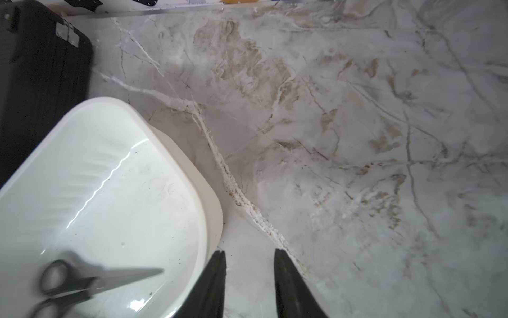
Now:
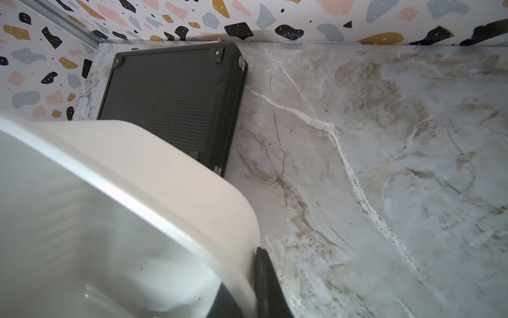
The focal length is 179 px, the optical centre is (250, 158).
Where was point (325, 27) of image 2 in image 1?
out of view
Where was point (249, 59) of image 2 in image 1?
[94, 32]
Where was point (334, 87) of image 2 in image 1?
[193, 55]
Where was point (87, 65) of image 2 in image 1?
out of view
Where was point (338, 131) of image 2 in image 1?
[201, 109]
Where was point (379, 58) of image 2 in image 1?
[237, 15]
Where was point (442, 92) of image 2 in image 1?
[300, 46]
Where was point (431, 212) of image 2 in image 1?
[303, 187]
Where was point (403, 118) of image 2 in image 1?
[266, 82]
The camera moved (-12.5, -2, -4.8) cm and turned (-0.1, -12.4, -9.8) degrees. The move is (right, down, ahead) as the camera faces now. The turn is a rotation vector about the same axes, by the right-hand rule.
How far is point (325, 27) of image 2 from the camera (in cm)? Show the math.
Match in image 1: out of view, so can't triangulate
Depth ≈ 27.8 cm
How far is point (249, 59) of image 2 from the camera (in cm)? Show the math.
Match in image 1: (94, 32)
Lens distortion: small, but non-square pixels can throw off triangulation
Depth ≈ 32.9 cm
